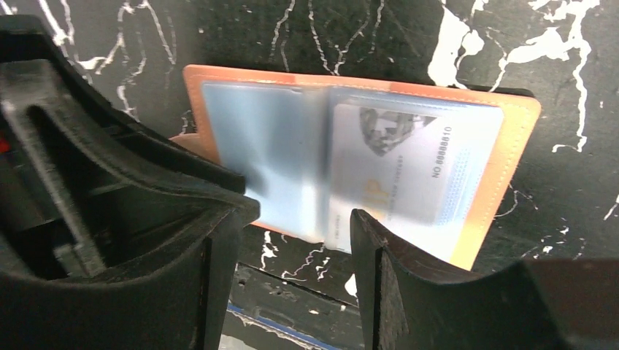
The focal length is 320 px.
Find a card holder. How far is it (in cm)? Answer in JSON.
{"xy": [401, 149], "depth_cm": 14.0}
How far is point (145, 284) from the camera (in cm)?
6.3
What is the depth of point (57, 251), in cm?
9.9
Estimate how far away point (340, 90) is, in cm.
14.0
